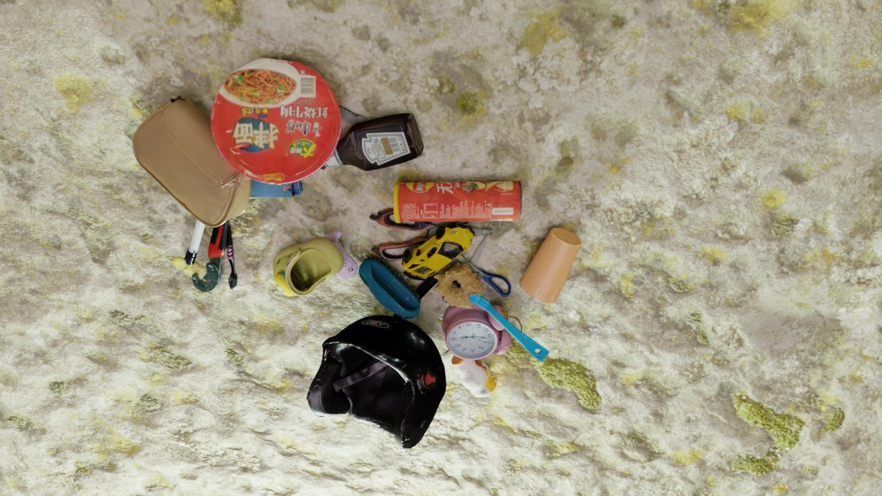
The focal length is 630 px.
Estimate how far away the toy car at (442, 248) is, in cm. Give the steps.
Edge pixels: (404, 273), (471, 228)
Actual span across the line of sight ≈ 14.4 cm
Apparent span = √((471 − 404)² + (273 − 228)²) = 81 px
Depth = focal length × actual span / apparent span = 630 × 14.4 / 81 = 112.0 cm
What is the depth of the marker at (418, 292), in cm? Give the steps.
Edge pixels: (435, 277), (401, 317)
Actual span across the line of sight ≈ 10.1 cm
Apparent span = √((435 − 401)² + (317 − 277)²) = 52 px
Depth = focal length × actual span / apparent span = 630 × 10.1 / 52 = 122.4 cm
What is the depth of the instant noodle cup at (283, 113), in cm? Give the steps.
Edge pixels: (210, 121), (340, 121)
Actual span across the line of sight ≈ 20.3 cm
Apparent span = 340 − 210 = 130 px
Depth = focal length × actual span / apparent span = 630 × 20.3 / 130 = 98.4 cm
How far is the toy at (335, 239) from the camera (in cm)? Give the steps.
Edge pixels: (331, 232), (349, 278)
Actual span across the line of sight ≈ 9.1 cm
Apparent span = √((349 − 331)² + (278 − 232)²) = 49 px
Depth = focal length × actual span / apparent span = 630 × 9.1 / 49 = 117.0 cm
